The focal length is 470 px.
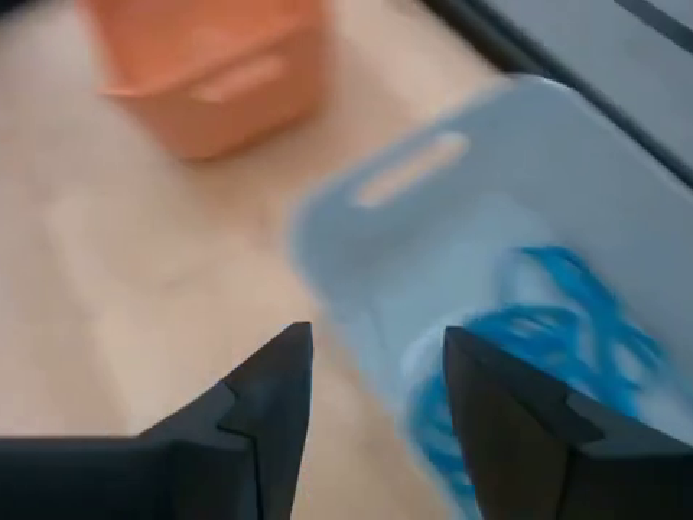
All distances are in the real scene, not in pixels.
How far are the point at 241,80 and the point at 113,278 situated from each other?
0.140 m

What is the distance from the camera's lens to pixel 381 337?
0.804ft

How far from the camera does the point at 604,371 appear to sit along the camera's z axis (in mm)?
221

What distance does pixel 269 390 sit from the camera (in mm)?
71

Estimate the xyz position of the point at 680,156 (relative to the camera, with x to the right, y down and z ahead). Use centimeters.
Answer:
(19.5, -6.0, 27.4)

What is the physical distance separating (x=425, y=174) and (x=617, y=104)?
0.135 m

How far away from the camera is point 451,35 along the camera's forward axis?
1.083 ft

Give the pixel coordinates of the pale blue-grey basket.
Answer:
(412,156)

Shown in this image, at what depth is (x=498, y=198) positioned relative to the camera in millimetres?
269

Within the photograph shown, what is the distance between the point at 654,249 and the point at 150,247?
0.266 metres

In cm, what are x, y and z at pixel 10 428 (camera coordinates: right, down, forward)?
(-18.3, 9.1, 24.9)

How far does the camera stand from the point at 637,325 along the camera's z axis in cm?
23.0

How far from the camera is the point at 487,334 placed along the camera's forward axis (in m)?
0.235

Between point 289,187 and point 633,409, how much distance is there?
0.713 feet

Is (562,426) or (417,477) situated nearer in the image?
(562,426)

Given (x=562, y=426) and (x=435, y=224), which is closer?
(x=562, y=426)

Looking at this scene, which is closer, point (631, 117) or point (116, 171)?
point (631, 117)

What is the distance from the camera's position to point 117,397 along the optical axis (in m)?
0.249
